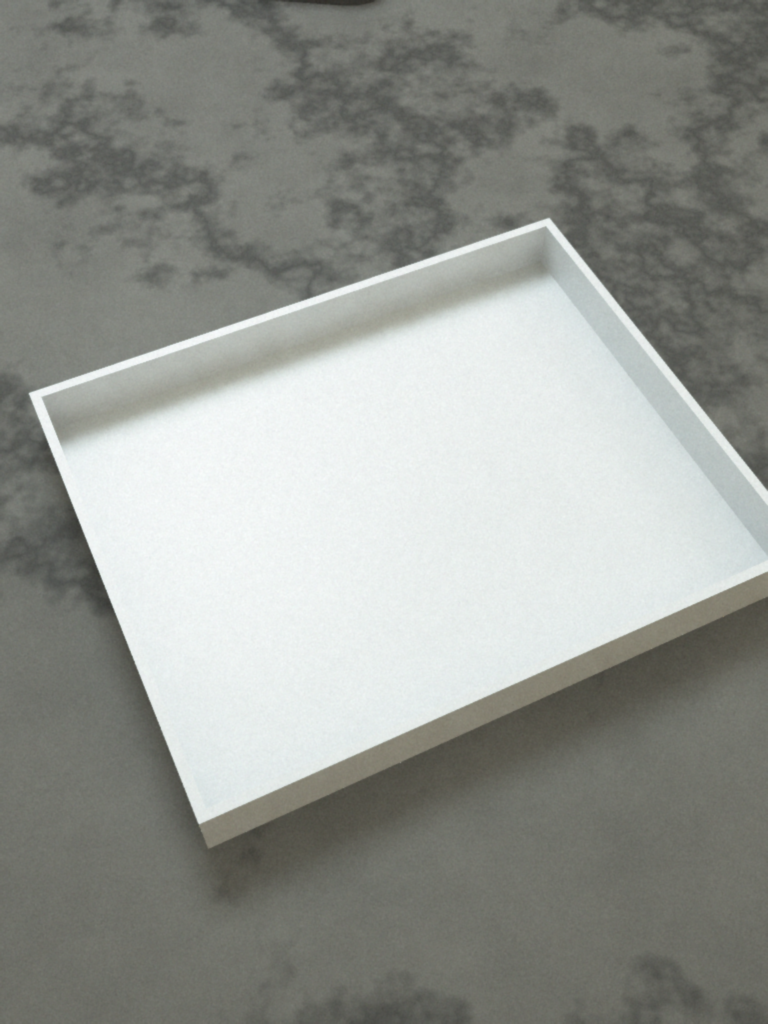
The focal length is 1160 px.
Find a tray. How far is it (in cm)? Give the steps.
Location: (397, 517)
Endpoints: (119, 620), (690, 395)
Apparent span = √((690 − 119)² + (620 − 395)²) = 614 px
Real span ≈ 22.3 cm
Depth = focal length × real span / apparent span = 1160 × 22.3 / 614 = 42.1 cm
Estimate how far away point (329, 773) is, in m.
0.358
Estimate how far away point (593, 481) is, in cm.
43.7
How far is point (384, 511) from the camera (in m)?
0.429
